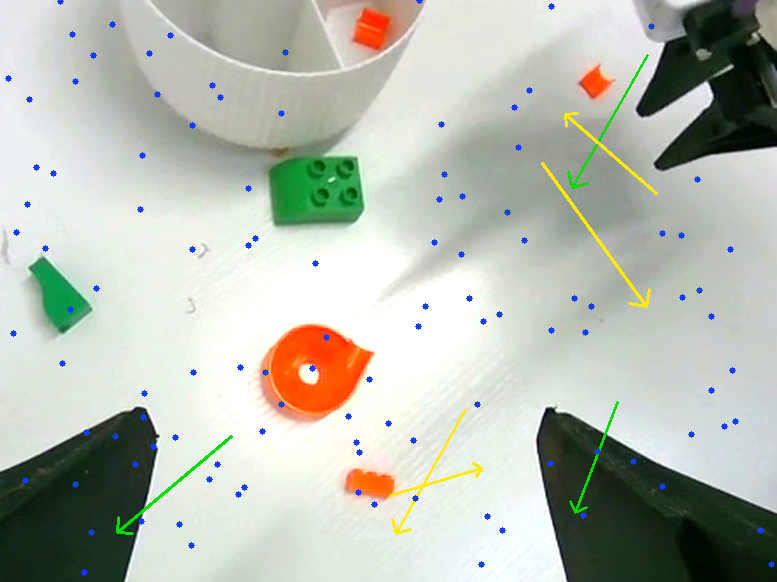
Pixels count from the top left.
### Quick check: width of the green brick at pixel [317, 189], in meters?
0.036 m

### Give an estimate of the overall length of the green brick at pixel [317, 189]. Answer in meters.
0.051 m

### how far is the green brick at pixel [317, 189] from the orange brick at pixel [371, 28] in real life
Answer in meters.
0.107 m

